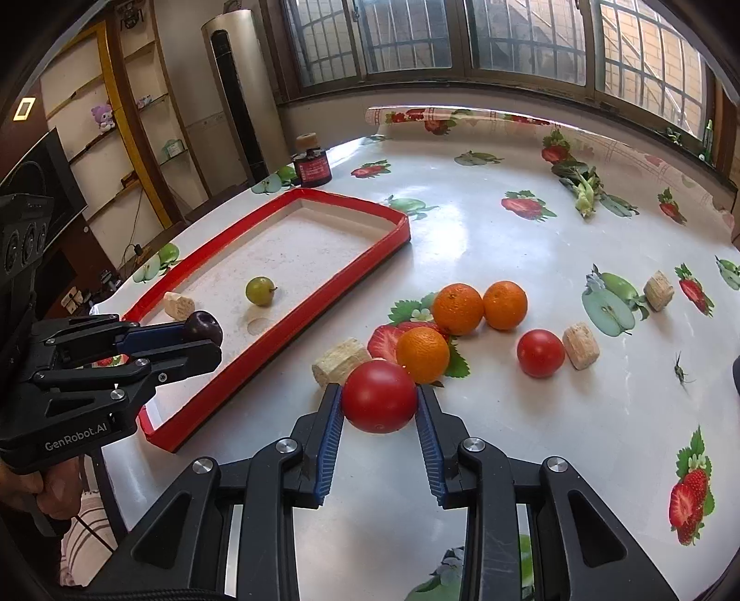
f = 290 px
depth check: moving the cork lid to the red tomato located at (379, 393), does it go closer to the camera or farther from it? Answer in JSON. -> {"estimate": "closer"}
Is the red tomato located at (379, 393) too wide to fit between gripper fingers opened all the way to 0.052 meters? Answer in JSON. -> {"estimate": false}
in the picture, is the red tomato located at (379, 393) down or up relative to the cork lid? Answer in JSON. -> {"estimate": "down"}
